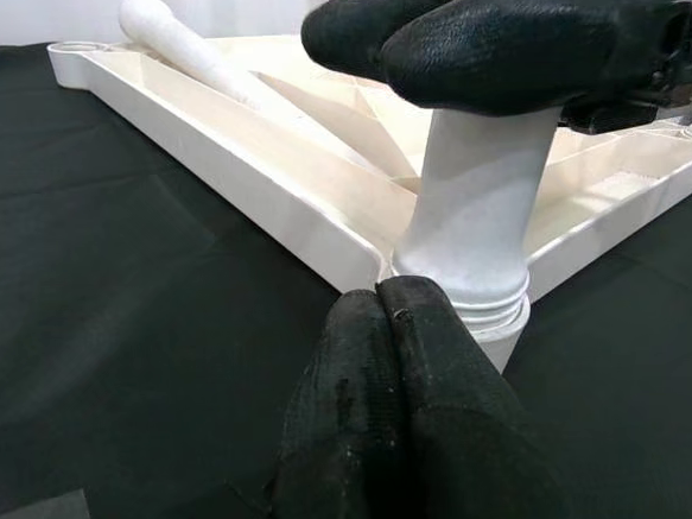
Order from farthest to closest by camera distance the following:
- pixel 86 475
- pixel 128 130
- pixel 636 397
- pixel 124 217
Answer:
pixel 128 130 > pixel 124 217 > pixel 636 397 > pixel 86 475

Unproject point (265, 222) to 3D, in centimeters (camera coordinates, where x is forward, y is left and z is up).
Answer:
(25.0, 4.1, 1.9)

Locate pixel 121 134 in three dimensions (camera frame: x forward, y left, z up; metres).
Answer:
(0.355, 0.164, 0.091)

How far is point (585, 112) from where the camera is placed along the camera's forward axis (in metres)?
0.136

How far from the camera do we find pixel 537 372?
7.68 inches

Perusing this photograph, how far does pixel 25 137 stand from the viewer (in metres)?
0.337

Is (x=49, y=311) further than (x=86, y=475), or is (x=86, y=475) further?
(x=49, y=311)

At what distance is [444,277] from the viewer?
0.504 feet

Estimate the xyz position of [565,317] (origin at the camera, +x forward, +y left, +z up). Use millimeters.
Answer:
(226, -102, -27)

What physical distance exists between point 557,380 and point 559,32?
14.1 cm

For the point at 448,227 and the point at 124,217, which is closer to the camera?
the point at 448,227

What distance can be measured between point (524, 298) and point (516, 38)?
100 mm

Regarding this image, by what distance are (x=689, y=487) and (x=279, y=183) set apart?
0.193 metres

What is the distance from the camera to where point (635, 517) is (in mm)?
151

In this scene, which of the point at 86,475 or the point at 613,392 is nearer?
the point at 86,475

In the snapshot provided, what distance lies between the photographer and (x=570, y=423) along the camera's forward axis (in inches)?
6.94

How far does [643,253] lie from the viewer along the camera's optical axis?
11.24 inches

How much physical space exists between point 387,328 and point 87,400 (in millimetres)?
135

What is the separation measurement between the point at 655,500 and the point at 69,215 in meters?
0.287

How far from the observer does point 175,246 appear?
0.800ft

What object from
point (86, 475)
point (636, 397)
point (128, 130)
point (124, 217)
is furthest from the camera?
point (128, 130)

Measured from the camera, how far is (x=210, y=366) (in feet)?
0.603

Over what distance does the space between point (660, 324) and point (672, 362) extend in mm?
26
